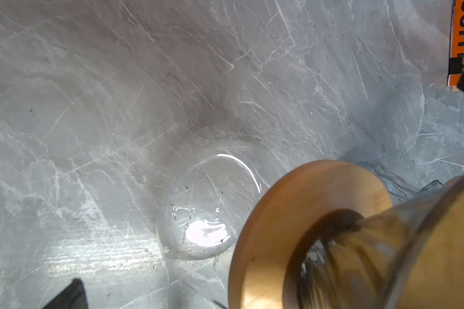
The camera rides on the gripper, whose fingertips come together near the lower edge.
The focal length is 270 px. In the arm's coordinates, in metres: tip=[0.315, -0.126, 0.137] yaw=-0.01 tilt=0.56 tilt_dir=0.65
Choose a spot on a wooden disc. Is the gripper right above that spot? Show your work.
Wooden disc: at (324, 187)
Going straight down, the gripper lands at: (141, 193)
Offset right in the image ~ 0.056 m
Offset up in the image ~ 0.029 m
Image right, in the arm's axes = (cos(yaw), sin(yaw)) = (cos(-0.01), sin(-0.01)) = (1.000, -0.010)
Image up, in the arm's axes = (-sin(yaw), cos(yaw)) = (0.010, 1.000)
Move = offset right * image right + offset up * image up = 0.056 * (1.000, -0.010) + 0.029 * (0.010, 1.000) = (0.056, 0.028) m
New position = tip + move = (0.315, -0.126) + (0.056, 0.028) = (0.371, -0.098) m
Distance to move = sqrt(0.056**2 + 0.028**2) = 0.063 m
Lined up (within 0.02 m)? 0.063 >= 0.02, so no
